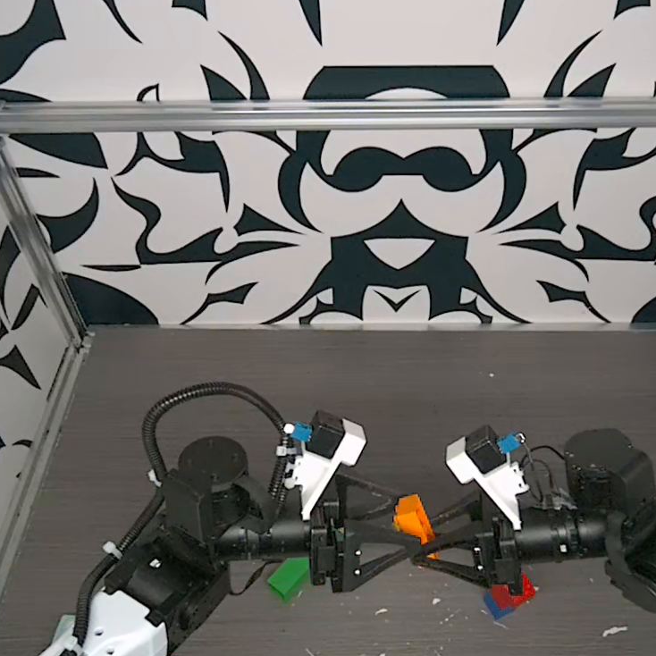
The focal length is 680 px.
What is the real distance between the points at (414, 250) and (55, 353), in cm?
68.3
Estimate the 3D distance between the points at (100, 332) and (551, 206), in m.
0.819
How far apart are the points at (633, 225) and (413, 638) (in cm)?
75.0
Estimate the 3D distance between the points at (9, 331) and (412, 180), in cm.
67.6
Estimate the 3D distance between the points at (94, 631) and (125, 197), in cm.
77.0
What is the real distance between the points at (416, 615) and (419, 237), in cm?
61.5
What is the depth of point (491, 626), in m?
0.895
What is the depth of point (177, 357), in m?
1.257
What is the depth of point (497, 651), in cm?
87.9
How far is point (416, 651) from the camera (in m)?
0.874
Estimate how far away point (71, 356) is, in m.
1.257
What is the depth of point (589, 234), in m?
1.132
